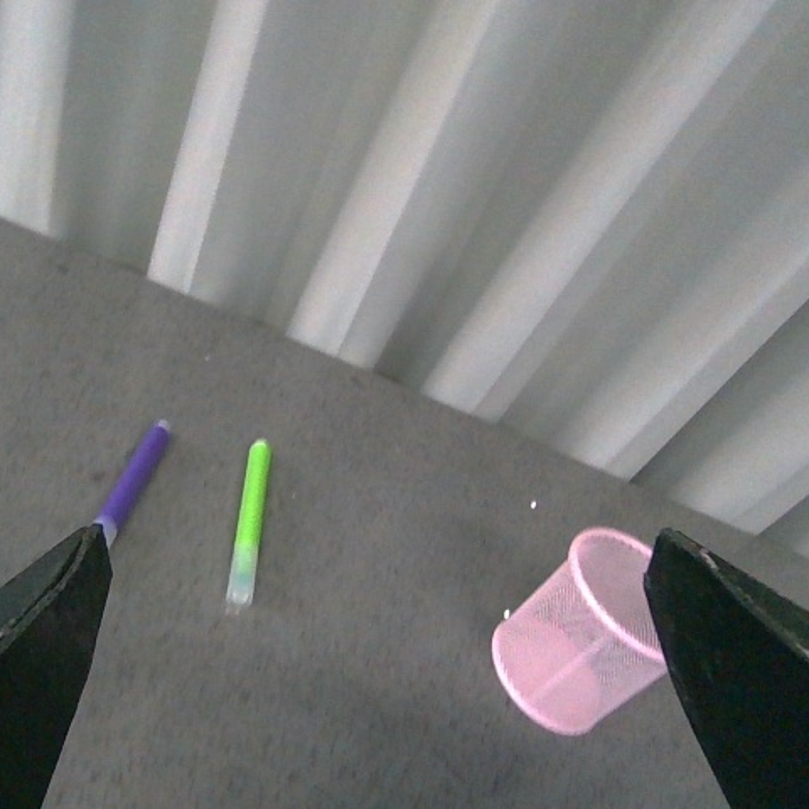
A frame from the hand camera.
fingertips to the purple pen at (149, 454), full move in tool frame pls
Left by 11.6 cm / down by 17.6 cm / forward by 29.5 cm
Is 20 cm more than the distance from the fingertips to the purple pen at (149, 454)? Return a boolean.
False
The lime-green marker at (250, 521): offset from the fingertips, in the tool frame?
Left by 4.8 cm / down by 20.1 cm / forward by 25.7 cm
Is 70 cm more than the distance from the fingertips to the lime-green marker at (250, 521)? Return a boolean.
True
